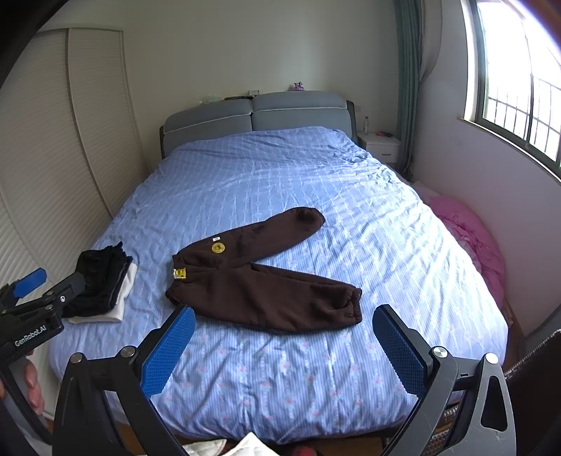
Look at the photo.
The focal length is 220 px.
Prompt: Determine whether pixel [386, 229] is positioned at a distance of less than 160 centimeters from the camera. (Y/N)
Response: Y

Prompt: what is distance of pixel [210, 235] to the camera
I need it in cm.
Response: 77.4 centimeters

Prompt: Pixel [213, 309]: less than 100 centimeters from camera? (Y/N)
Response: Y

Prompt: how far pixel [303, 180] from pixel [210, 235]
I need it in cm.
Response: 54.9 centimeters

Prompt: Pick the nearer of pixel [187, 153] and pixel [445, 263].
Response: pixel [445, 263]

